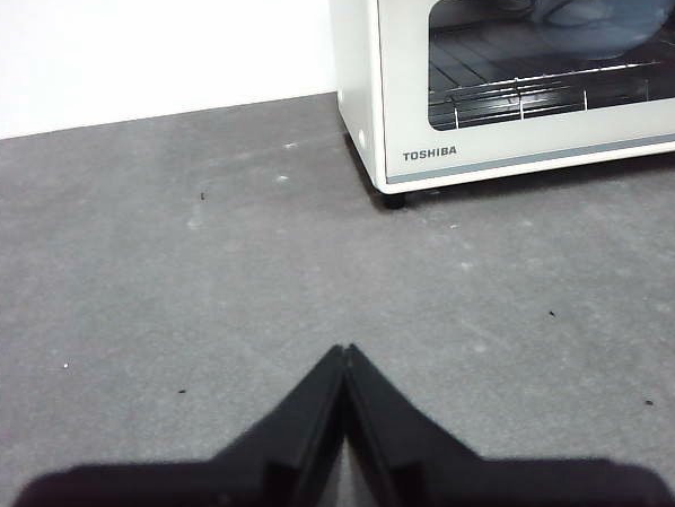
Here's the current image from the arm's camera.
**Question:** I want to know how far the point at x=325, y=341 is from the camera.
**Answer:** 304 mm

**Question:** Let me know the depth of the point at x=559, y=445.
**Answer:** 233 mm

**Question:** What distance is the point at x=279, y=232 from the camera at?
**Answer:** 414 mm

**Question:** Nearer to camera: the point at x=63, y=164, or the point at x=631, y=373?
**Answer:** the point at x=631, y=373

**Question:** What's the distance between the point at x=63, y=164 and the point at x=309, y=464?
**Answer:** 601 mm

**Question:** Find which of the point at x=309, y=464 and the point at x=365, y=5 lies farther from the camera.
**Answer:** the point at x=365, y=5

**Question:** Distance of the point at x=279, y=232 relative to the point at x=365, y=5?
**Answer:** 177 mm

